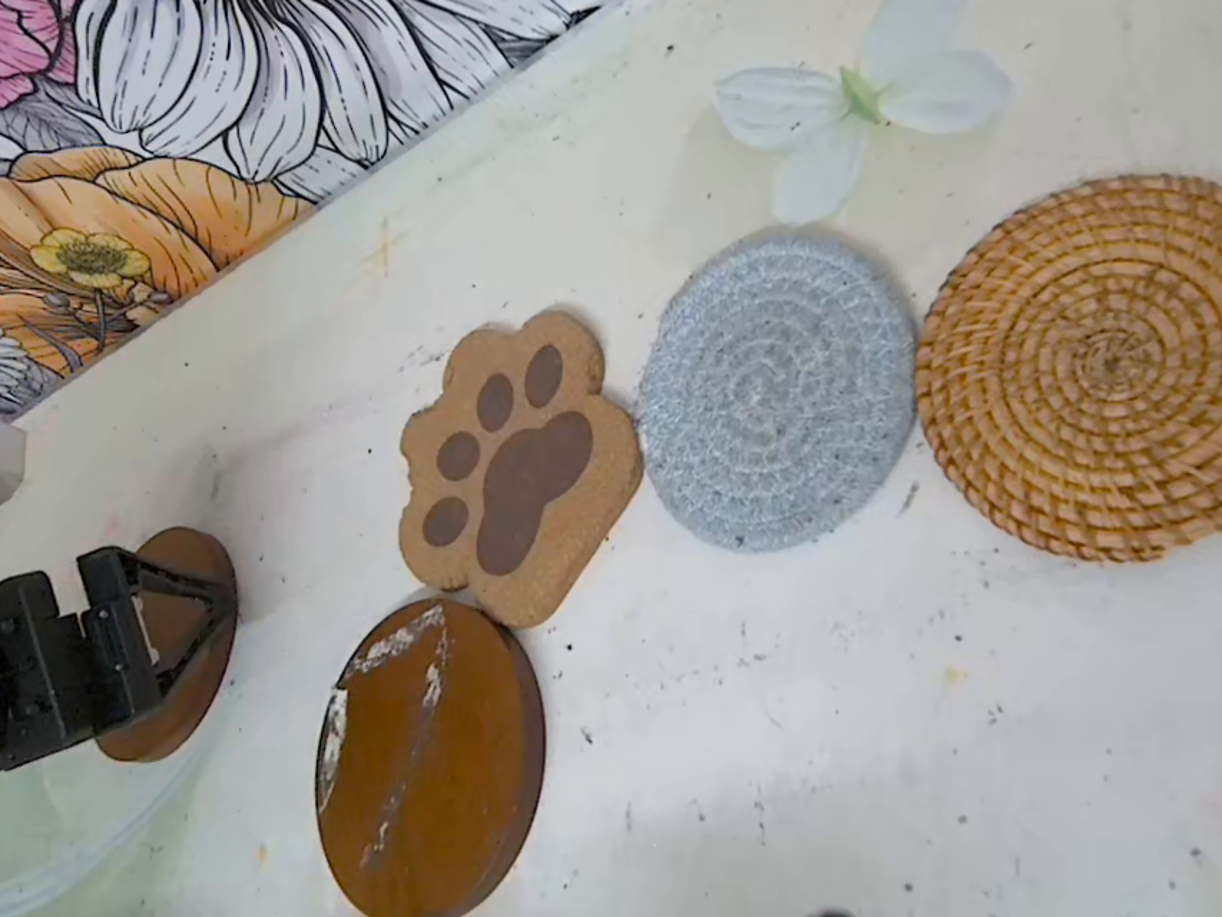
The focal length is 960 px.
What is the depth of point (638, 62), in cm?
42.8
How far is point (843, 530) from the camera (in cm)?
30.5
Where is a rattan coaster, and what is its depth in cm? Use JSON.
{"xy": [1136, 347], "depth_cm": 26.8}
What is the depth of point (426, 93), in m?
0.519
